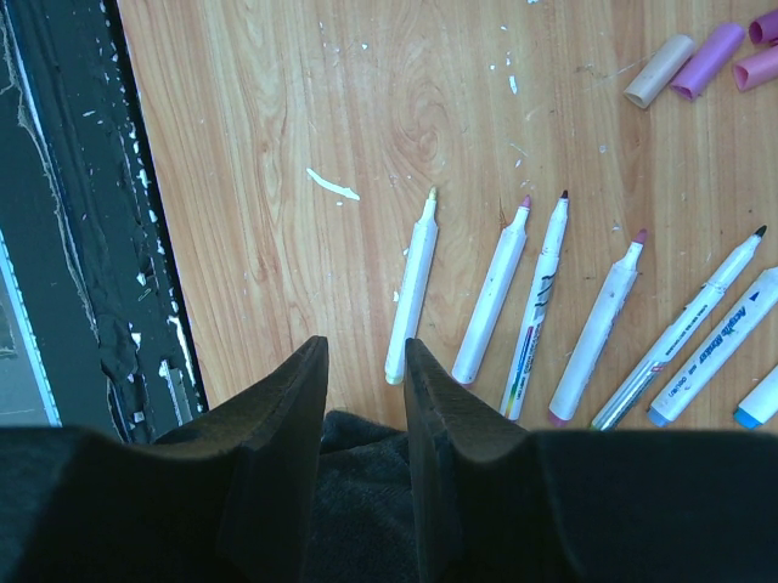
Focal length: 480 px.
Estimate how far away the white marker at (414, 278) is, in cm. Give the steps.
Actual size ≈ 11.3 cm
Opposite edges: (392, 384), (434, 187)
Size in pixels = √((434 − 392)² + (384 − 187)²) = 201 px
Distance = focal length × actual size ÷ size in pixels = 480 × 11.3 ÷ 201 = 27.0 cm
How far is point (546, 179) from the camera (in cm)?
23.9
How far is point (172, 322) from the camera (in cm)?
30.6
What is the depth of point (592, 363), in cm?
24.4
